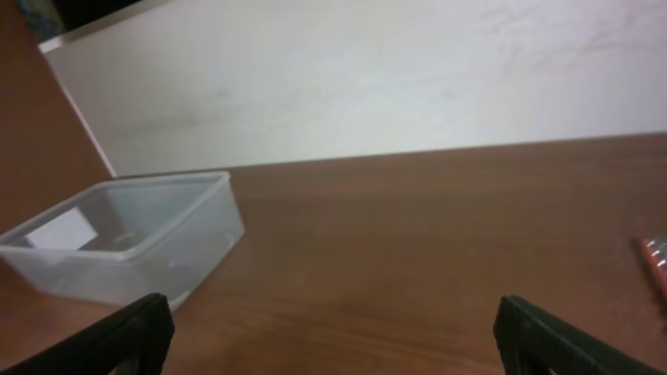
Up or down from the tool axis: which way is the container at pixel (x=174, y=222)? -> down
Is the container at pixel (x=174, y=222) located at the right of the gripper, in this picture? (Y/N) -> N
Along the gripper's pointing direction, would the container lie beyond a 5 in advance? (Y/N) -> Y
